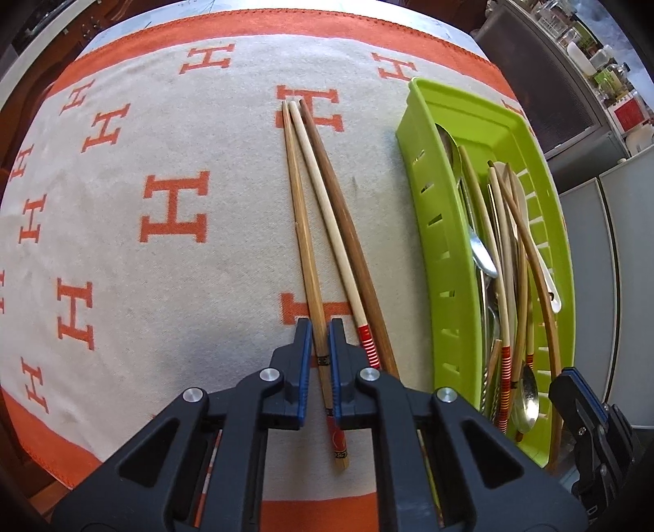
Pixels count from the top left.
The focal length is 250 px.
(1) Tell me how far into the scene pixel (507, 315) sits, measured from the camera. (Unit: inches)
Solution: 5.1 in
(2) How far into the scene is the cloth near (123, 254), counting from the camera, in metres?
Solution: 0.119 m
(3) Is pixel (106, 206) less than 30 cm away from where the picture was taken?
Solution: yes
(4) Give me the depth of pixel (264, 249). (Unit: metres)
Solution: 0.133 m
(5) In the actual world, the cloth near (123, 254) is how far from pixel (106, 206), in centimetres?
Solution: 4.0 cm
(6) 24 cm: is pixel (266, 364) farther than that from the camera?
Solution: no
